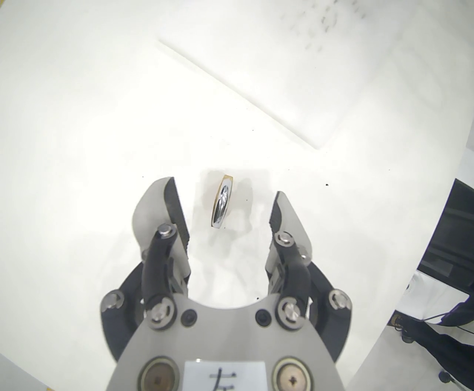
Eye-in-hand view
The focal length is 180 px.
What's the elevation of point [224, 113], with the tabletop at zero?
Its height is 0.000 m.
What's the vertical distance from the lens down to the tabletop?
The camera is at 0.180 m.
